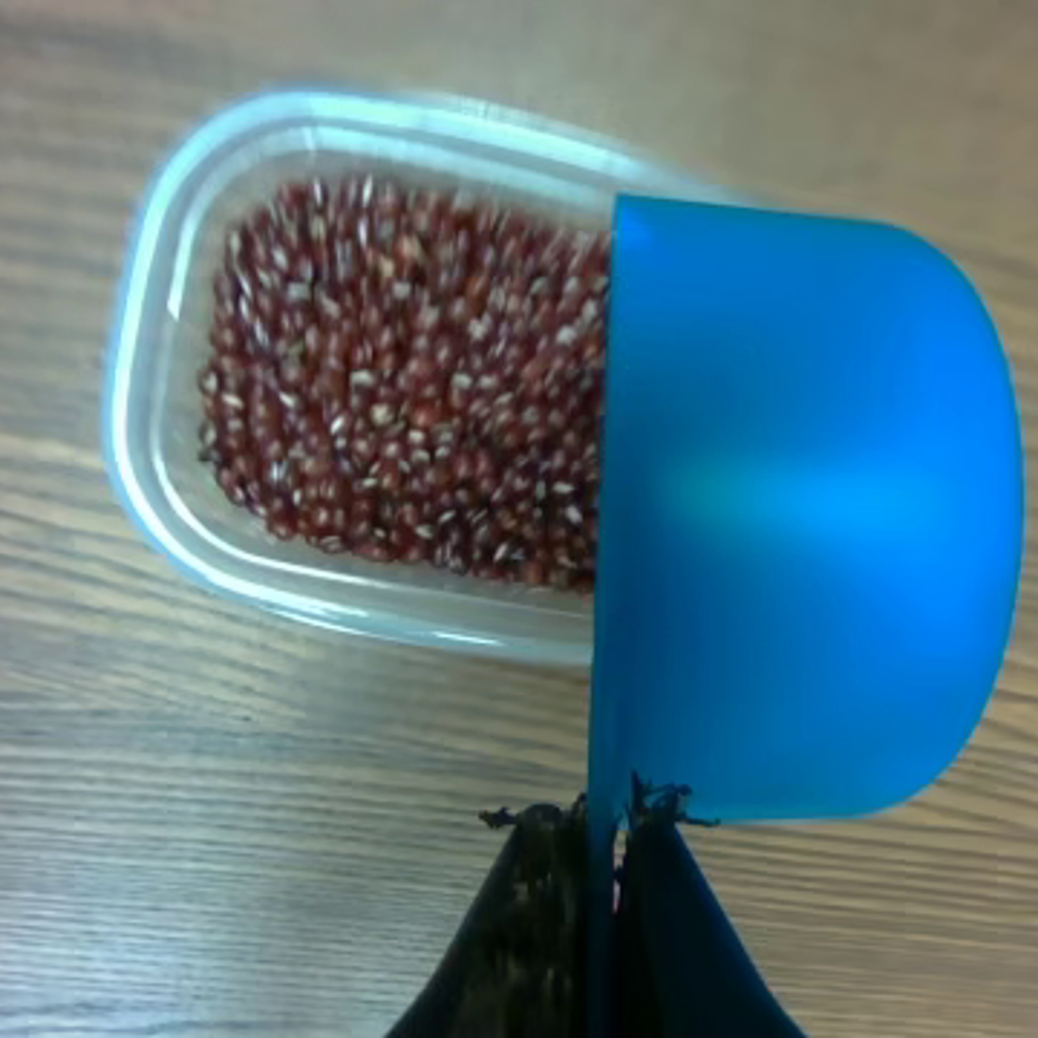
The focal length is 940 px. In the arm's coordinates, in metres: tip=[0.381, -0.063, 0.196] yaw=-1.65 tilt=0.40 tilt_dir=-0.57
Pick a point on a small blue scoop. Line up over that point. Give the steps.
Small blue scoop: at (797, 537)
Spot straight below the gripper: (515, 619)
Error right in the image ≈ 0.018 m
Error up in the image ≈ 0.033 m
Image right, in the arm's axes = (cos(yaw), sin(yaw)) = (cos(-1.65), sin(-1.65)) = (-0.079, -0.997)
Image up, in the arm's axes = (-sin(yaw), cos(yaw)) = (0.997, -0.079)
Move = error right × image right + error up × image up = 0.018 × (-0.079, -0.997) + 0.033 × (0.997, -0.079) = (0.031, -0.021) m
Target = tip + move = (0.381, -0.063) + (0.031, -0.021) = (0.412, -0.084) m
Distance to move = √(0.031² + (-0.021)²) = 0.037 m
Lined up already (within 0.02 m)? 0.037 ≥ 0.02, so no
